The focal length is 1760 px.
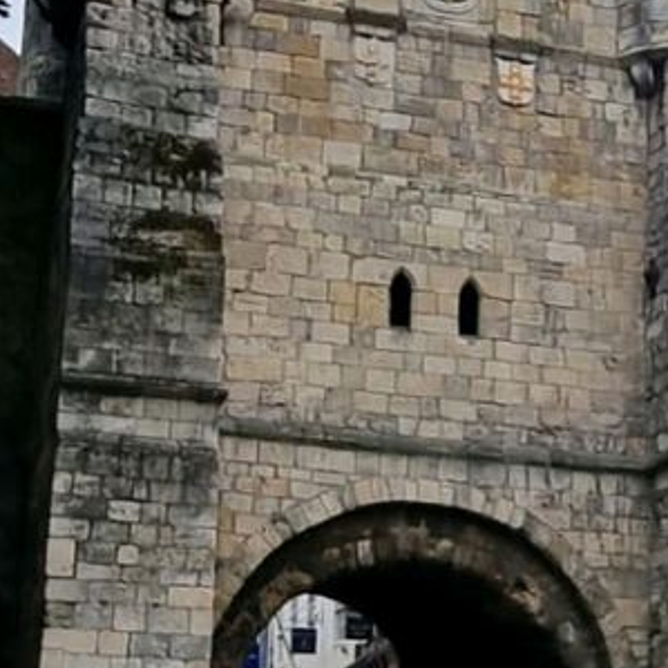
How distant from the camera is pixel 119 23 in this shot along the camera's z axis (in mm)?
15019

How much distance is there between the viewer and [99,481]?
13.8 metres

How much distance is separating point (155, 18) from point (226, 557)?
465 cm

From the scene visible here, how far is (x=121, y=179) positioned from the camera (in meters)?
14.5

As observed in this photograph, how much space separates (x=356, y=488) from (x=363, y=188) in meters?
2.76

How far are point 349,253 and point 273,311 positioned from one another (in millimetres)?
919

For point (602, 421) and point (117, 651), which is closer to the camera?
point (117, 651)

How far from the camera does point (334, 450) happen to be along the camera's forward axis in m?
15.4

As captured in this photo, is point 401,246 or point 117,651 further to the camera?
point 401,246

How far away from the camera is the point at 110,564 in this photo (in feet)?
44.9

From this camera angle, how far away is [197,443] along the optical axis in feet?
46.2

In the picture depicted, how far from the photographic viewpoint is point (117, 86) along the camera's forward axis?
1482 centimetres

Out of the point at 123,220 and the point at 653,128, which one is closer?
the point at 123,220

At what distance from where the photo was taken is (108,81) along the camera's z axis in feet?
48.6

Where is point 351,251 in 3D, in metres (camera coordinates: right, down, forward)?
(0.16, -0.75, 15.90)

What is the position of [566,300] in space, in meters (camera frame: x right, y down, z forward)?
(2.17, -0.32, 16.46)

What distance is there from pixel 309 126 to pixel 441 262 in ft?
5.72

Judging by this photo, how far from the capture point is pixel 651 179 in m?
16.9

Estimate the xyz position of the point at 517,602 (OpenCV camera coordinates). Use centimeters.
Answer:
(162, 237, 1577)

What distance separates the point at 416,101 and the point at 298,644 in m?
25.6

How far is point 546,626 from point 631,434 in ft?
6.42
